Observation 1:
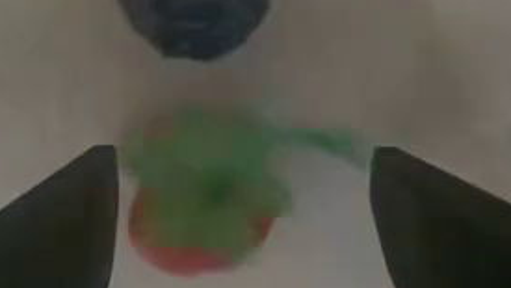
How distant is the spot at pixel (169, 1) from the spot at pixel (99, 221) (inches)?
approx. 1.4 in
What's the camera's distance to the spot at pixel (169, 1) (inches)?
approx. 3.7 in
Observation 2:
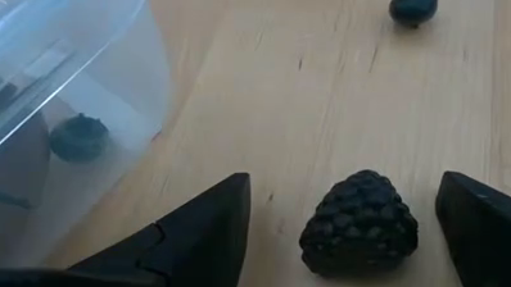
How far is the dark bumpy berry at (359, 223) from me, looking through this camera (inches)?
approx. 3.7 in
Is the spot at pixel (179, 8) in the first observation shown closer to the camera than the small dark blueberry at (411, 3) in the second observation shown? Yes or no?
yes
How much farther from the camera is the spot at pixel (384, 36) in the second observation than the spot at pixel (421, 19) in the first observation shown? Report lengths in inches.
1.3 in
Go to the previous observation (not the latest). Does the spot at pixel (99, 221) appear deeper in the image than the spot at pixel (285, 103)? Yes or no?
no
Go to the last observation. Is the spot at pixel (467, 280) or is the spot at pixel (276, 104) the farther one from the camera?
the spot at pixel (276, 104)
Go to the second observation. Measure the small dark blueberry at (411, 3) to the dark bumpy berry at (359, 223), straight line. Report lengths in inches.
approx. 3.0 in
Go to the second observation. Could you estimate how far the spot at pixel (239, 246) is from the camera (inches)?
approx. 3.9 in
